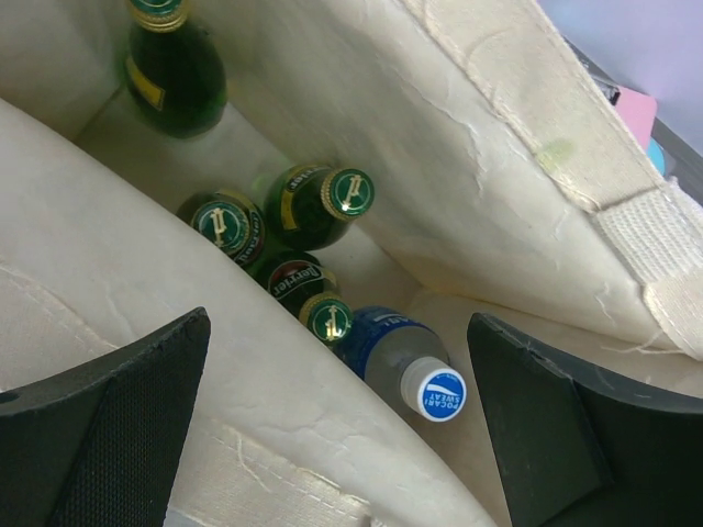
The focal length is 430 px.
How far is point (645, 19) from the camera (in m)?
0.42
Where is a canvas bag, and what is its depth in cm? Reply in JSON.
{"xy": [523, 203], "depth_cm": 17.0}
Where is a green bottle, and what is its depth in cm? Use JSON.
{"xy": [177, 85], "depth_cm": 26.2}
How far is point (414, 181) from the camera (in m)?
0.23
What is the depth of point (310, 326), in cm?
22.6
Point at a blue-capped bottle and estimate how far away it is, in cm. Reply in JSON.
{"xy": [391, 350], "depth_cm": 26.0}
